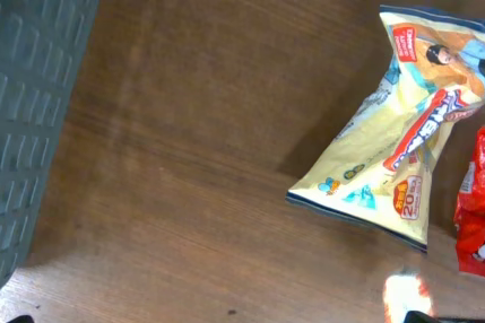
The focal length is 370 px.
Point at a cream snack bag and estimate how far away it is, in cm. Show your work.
Pixel: (459, 60)
Opposite edges: (369, 223), (470, 21)
Apparent size = sqrt((470 - 369)^2 + (223 - 21)^2) = 226 px
True size ≈ 17.5 cm
Distance from the camera = focal length * true size / apparent size = 370 * 17.5 / 226 = 28.7 cm
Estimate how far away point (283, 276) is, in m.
0.372
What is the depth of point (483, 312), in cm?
36.7
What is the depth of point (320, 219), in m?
0.365
